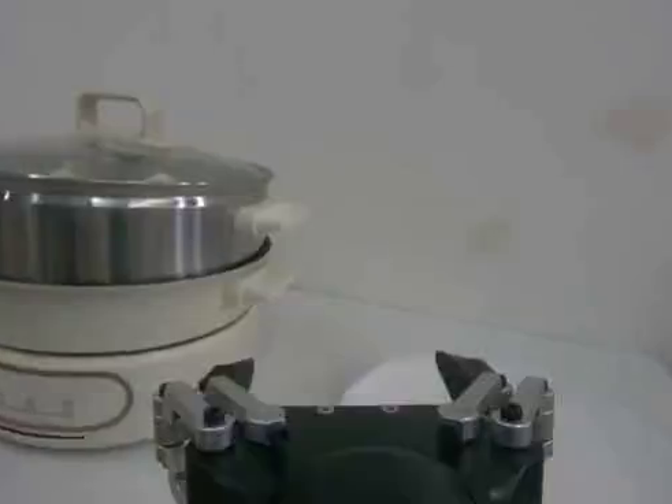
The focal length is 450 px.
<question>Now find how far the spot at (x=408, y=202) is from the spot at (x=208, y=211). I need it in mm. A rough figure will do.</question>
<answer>404 mm</answer>
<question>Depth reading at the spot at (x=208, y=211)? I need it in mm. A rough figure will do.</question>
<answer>342 mm</answer>
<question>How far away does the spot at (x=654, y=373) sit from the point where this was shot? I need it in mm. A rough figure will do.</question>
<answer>603 mm</answer>
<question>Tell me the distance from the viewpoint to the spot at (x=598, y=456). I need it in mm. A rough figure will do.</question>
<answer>419 mm</answer>
